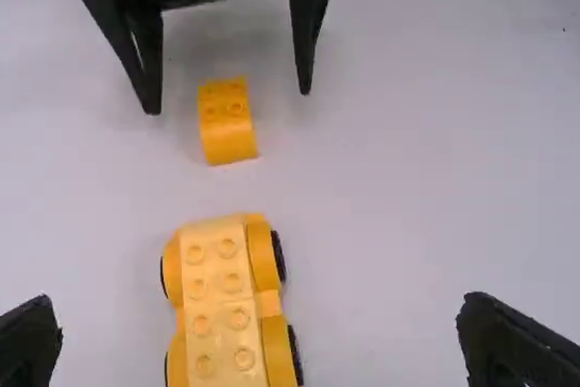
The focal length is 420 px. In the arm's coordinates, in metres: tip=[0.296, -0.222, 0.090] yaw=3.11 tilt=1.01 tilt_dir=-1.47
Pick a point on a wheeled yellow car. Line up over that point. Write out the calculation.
Wheeled yellow car: pixel (233, 359)
Going straight down, the gripper lands at: (312, 366)
Error right in the image ≈ -0.029 m
Error up in the image ≈ 0.000 m
Image right, in the arm's axes = (cos(yaw), sin(yaw)) = (cos(3.11), sin(3.11)) = (-1.000, 0.032)
Image up, in the arm's axes = (-sin(yaw), cos(yaw)) = (-0.032, -1.000)
Move = error right × image right + error up × image up = -0.029 × (-1.000, 0.032) + 0.000 × (-0.032, -1.000) = (0.029, -0.001) m
Goal = tip + move = (0.296, -0.222) + (0.029, -0.001) = (0.325, -0.223) m
Distance to move = √(0.029² + (-0.001)²) = 0.029 m
Lined up before the move (within 0.02 m)? 0.029 ≥ 0.02, so no
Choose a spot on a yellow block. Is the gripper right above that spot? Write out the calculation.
Yellow block: pixel (225, 124)
Going straight down, the gripper lands at: (312, 366)
Error right in the image ≈ -0.040 m
Error up in the image ≈ 0.130 m
Image right, in the arm's axes = (cos(yaw), sin(yaw)) = (cos(3.11), sin(3.11)) = (-1.000, 0.032)
Image up, in the arm's axes = (-sin(yaw), cos(yaw)) = (-0.032, -1.000)
Move = error right × image right + error up × image up = -0.040 × (-1.000, 0.032) + 0.130 × (-0.032, -1.000) = (0.036, -0.131) m
Goal = tip + move = (0.296, -0.222) + (0.036, -0.131) = (0.332, -0.353) m
Distance to move = √(0.036² + (-0.131)²) = 0.136 m
Lined up (within 0.02 m)? 0.136 ≥ 0.02, so no
